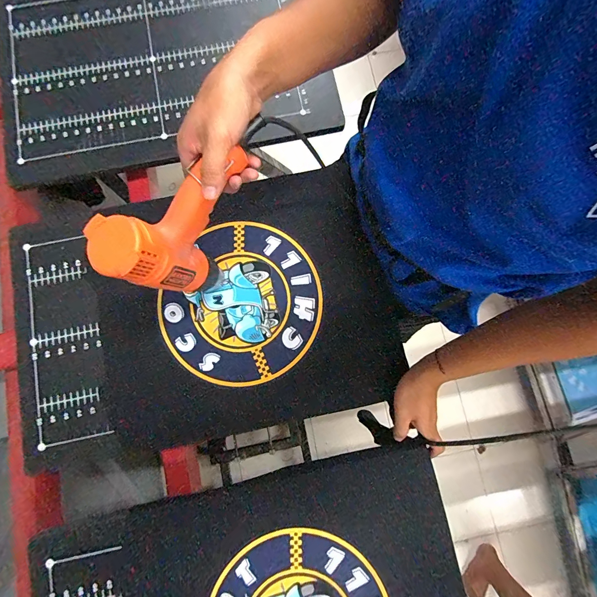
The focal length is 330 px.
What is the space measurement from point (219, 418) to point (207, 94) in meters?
0.429

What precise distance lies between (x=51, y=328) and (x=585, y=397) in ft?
6.160

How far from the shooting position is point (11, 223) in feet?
2.122

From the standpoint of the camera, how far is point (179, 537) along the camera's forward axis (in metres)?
0.480

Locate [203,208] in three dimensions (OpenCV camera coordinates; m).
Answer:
(-0.104, -0.098, 0.360)

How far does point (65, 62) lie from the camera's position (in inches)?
24.07

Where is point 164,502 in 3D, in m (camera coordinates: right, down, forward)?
(-0.202, 0.309, 0.498)

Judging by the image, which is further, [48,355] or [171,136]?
[171,136]

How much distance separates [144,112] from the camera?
0.600 metres

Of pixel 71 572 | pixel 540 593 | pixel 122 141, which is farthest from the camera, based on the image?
pixel 540 593

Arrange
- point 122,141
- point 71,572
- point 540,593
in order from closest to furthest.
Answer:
point 71,572
point 122,141
point 540,593

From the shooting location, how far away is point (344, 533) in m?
0.483

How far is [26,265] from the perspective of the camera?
21.47 inches

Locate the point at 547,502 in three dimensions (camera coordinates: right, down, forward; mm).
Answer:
(996, 817, 1316)

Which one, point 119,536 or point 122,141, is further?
point 122,141

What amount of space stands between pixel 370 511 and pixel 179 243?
469 mm

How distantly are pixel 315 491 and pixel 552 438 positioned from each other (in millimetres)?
1309

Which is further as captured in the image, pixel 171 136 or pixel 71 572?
pixel 171 136

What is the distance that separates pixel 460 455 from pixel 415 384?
1193 mm

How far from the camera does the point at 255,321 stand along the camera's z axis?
53.2 centimetres

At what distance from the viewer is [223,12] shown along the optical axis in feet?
2.105

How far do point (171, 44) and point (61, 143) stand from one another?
10.92 inches

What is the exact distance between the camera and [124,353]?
0.524 meters
